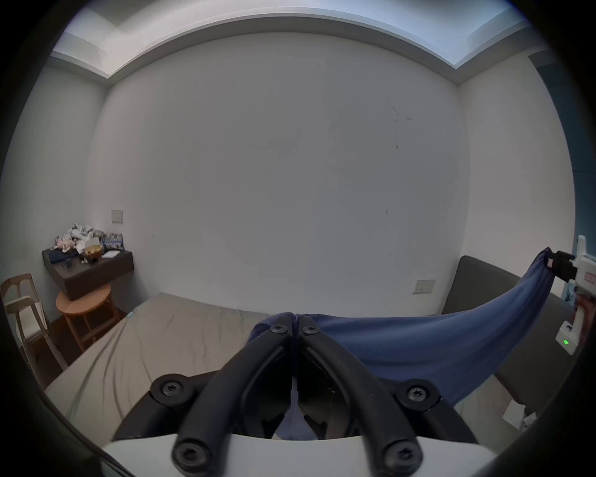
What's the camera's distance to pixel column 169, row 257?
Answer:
88.7 centimetres, roughly.
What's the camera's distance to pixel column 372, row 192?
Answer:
82.0 centimetres, roughly.
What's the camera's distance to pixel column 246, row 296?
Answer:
92.6 centimetres, roughly.
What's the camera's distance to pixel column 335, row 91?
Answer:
71.4 centimetres, roughly.
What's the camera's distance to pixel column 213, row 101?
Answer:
71.6 centimetres, roughly.
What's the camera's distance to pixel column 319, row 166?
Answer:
79.8 centimetres, roughly.
